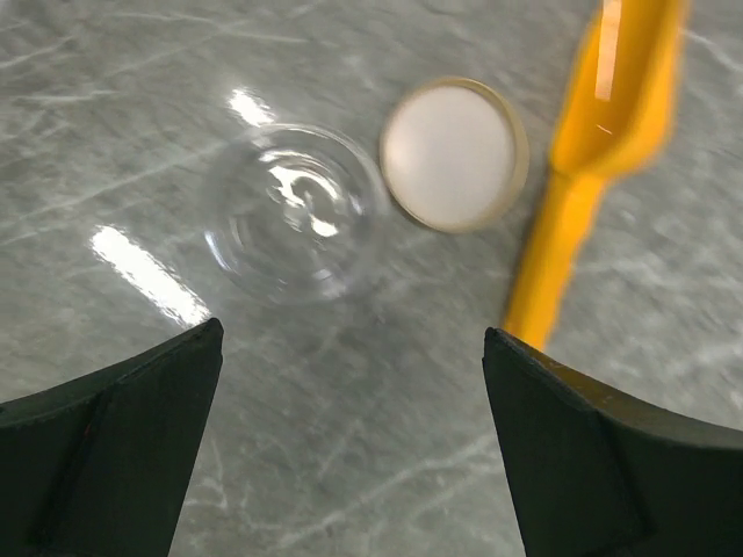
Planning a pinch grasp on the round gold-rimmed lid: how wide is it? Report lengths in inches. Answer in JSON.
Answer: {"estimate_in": 3.6}
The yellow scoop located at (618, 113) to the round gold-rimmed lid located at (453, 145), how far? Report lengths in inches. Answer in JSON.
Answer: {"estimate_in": 3.5}
